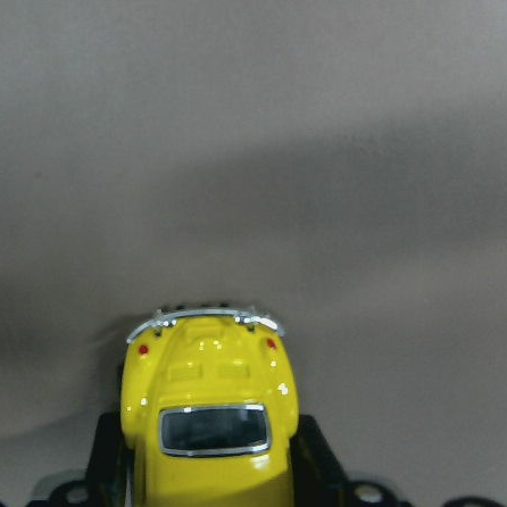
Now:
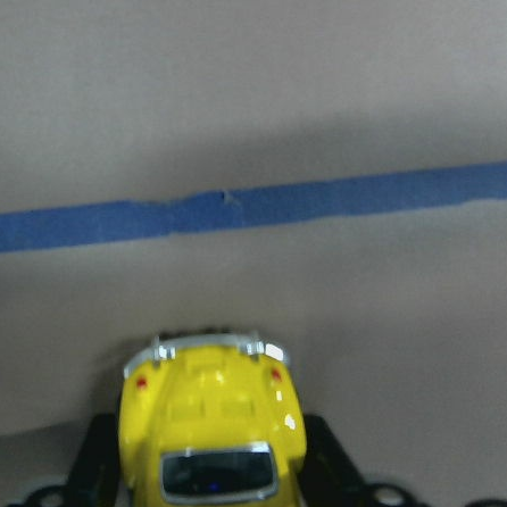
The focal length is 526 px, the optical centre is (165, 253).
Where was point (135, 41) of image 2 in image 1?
out of view
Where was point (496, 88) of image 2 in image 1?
out of view
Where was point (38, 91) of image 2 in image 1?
out of view
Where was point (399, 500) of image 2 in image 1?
on the gripper
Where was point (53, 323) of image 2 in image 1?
out of view
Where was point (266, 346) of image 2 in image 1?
moved
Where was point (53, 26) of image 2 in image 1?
out of view
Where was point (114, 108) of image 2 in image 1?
out of view
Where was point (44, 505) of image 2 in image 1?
on the gripper
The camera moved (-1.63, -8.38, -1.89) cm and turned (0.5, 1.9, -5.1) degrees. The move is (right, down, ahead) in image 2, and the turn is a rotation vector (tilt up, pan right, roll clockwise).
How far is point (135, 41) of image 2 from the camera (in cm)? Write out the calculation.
Match in image 1: out of view, so can't triangulate
Estimated depth ≈ 13.1 cm
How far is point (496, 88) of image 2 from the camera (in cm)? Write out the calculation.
Match in image 1: out of view, so can't triangulate
Estimated depth ≈ 13.7 cm
